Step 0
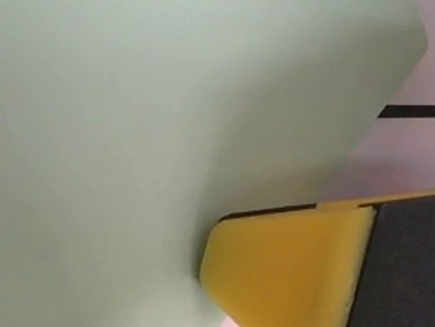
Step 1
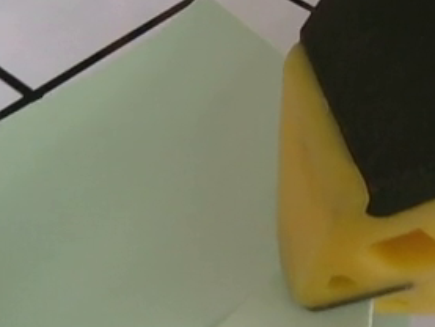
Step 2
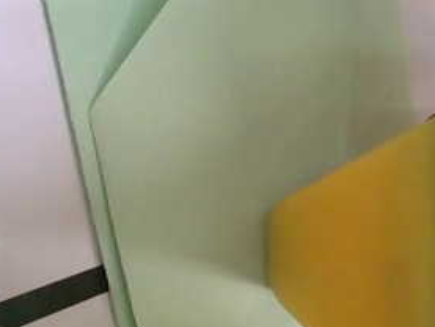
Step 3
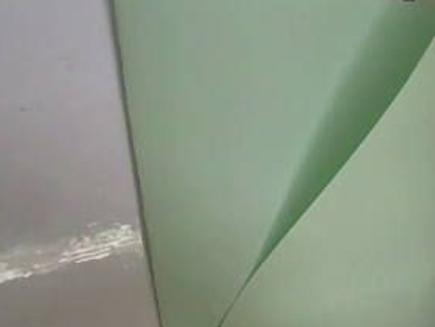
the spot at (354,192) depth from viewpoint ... 0.106 m
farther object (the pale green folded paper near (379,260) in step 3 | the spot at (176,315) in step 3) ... the pale green folded paper near (379,260) in step 3
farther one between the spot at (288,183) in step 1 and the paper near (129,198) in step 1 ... the paper near (129,198) in step 1
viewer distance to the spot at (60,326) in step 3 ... 0.078 m
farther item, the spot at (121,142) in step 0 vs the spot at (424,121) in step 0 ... the spot at (424,121) in step 0
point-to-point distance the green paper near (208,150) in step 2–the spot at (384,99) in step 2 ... 0.058 m
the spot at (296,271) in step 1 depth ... 0.099 m
